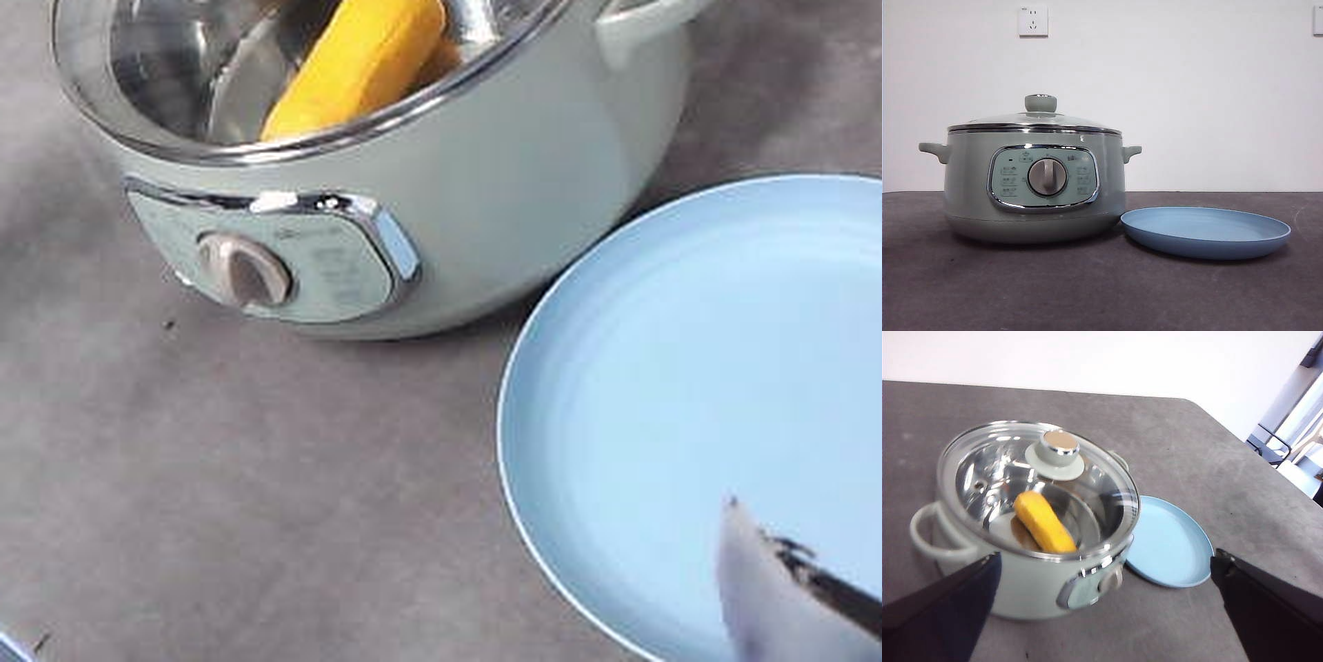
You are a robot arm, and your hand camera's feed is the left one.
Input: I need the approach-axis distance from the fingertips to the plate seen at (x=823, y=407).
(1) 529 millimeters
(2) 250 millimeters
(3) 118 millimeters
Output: 2
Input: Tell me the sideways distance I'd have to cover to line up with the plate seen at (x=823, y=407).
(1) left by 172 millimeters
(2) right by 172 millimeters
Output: 2
